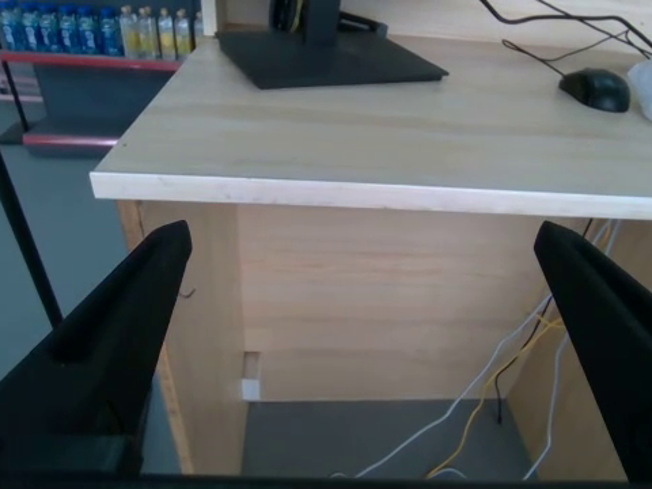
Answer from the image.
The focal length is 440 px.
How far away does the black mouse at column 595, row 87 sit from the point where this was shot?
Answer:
46.1 centimeters
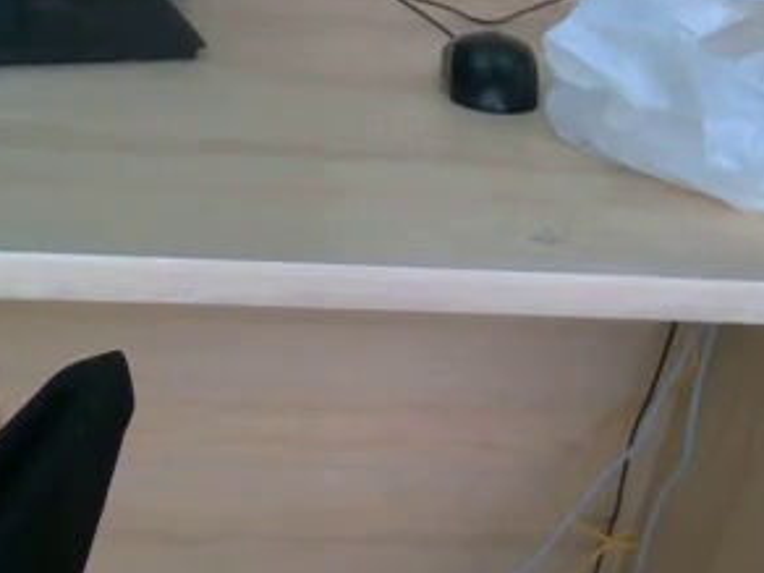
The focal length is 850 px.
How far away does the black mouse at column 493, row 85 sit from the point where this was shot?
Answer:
45.8 centimeters
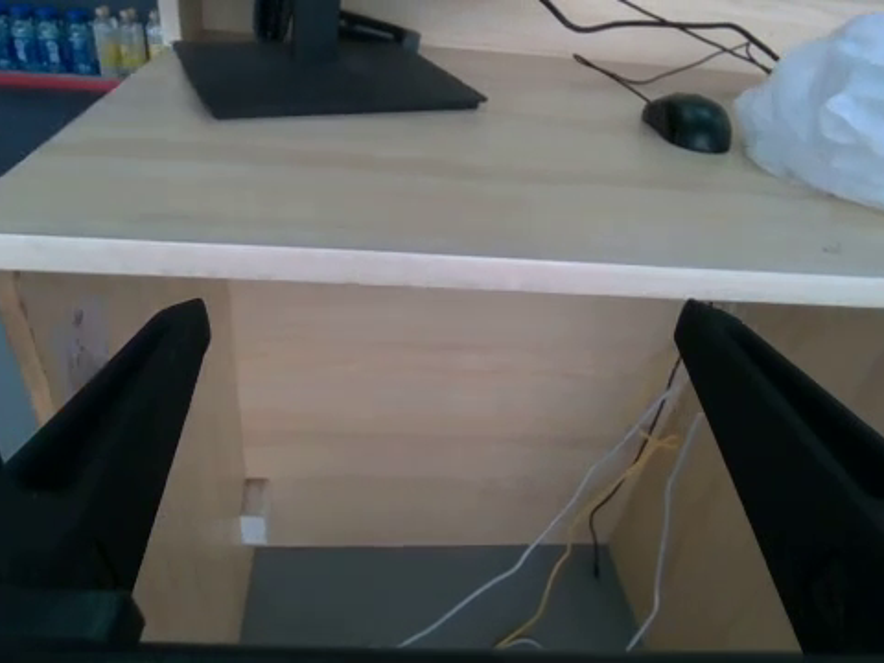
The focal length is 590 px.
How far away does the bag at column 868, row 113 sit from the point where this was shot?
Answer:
34.2 centimeters
